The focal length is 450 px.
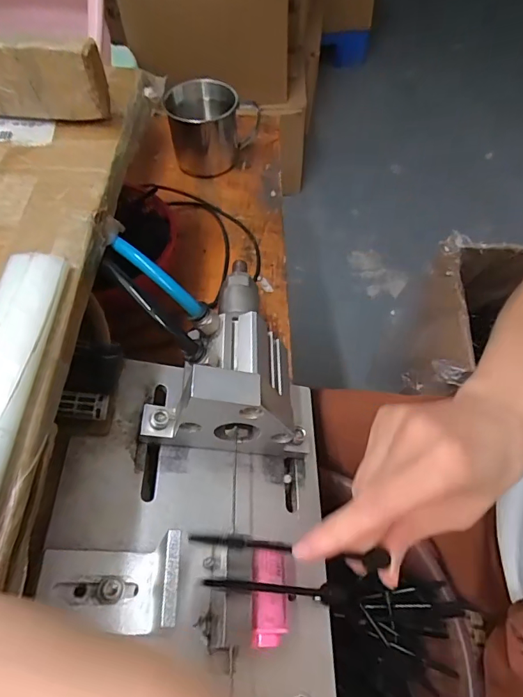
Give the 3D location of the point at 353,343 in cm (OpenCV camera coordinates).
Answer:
(32.2, -1.7, 156.8)

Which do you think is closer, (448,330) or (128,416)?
(128,416)

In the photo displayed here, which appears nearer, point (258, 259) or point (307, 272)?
point (258, 259)

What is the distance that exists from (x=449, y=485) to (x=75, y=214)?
0.758ft

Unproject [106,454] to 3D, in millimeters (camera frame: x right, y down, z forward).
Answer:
(-91, 63, 264)

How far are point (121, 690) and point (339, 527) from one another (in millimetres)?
128

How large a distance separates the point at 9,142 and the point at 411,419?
0.287 meters

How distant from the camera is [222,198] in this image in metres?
0.474

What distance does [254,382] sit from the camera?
24.3 centimetres

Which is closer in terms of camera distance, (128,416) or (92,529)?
(92,529)

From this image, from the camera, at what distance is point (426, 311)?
0.831 meters

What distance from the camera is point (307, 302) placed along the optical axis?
148.8 centimetres

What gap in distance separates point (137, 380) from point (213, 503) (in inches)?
3.69

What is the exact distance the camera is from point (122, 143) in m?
0.280

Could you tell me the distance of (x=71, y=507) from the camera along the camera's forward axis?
24.4 cm

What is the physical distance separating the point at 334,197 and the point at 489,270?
932mm

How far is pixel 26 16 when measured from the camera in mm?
473

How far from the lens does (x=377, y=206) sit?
1787mm

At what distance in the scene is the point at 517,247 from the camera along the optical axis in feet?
2.604

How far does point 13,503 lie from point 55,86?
0.786 feet

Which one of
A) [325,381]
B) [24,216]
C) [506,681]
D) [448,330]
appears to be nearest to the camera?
[24,216]

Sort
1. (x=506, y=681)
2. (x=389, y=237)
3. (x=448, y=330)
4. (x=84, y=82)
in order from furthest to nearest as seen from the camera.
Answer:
(x=389, y=237) → (x=448, y=330) → (x=506, y=681) → (x=84, y=82)

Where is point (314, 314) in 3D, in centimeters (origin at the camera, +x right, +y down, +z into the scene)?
(17.9, -11.3, 150.7)
